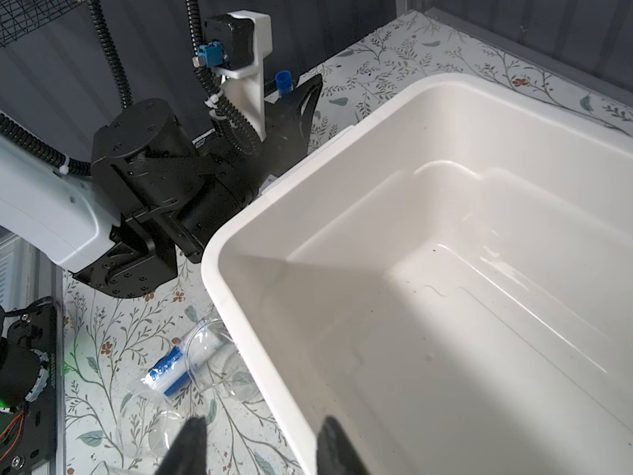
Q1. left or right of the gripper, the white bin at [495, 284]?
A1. Right.

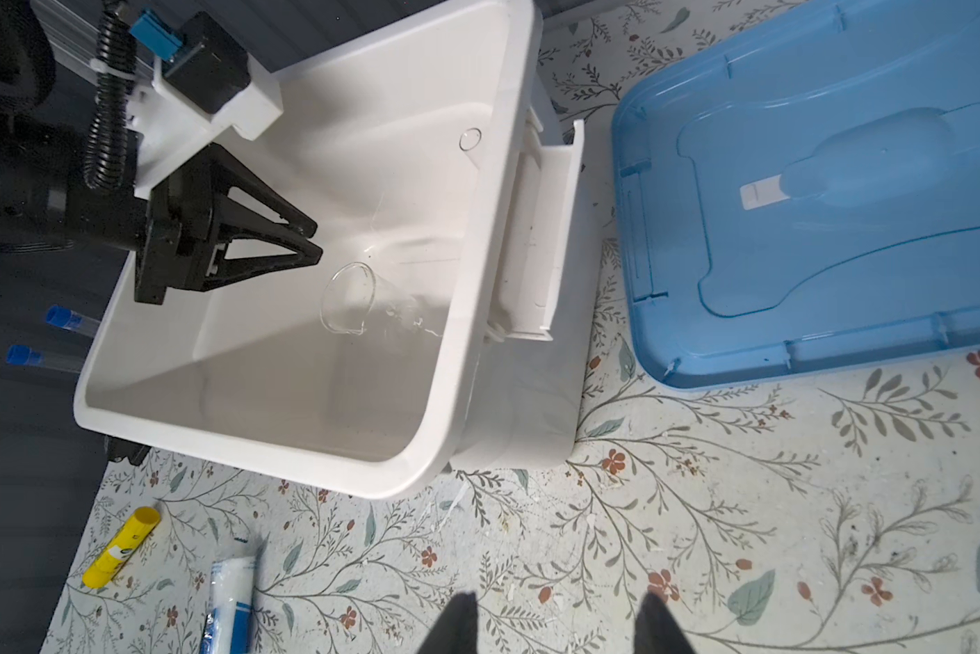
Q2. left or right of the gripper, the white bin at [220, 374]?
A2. Left.

